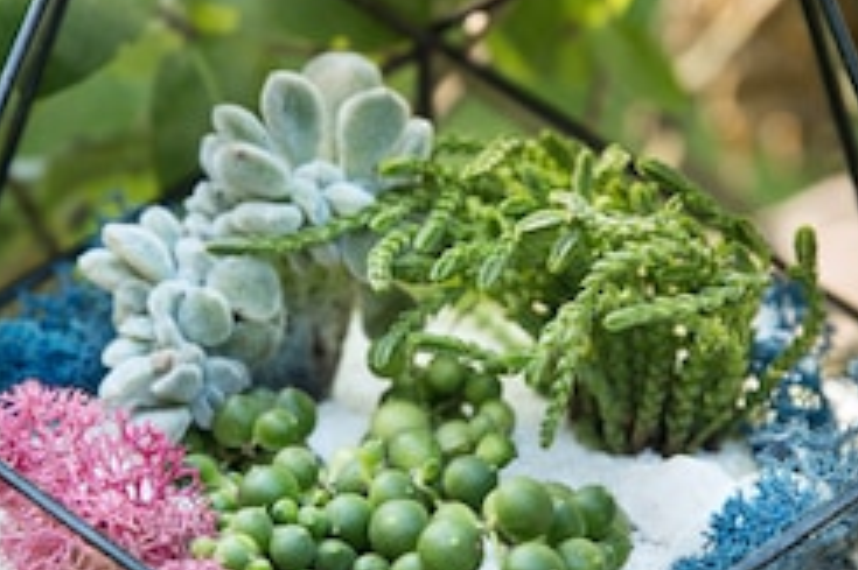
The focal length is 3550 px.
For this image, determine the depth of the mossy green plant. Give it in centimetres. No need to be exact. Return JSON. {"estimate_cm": 62}
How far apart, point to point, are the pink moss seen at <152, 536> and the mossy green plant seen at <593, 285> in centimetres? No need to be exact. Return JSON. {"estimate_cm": 9}
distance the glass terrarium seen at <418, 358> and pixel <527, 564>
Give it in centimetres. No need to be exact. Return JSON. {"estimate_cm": 6}
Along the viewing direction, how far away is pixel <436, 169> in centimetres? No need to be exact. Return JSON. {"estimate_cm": 65}
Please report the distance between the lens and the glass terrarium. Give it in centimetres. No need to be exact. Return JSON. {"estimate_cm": 64}
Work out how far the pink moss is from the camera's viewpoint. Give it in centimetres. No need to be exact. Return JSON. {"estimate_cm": 60}
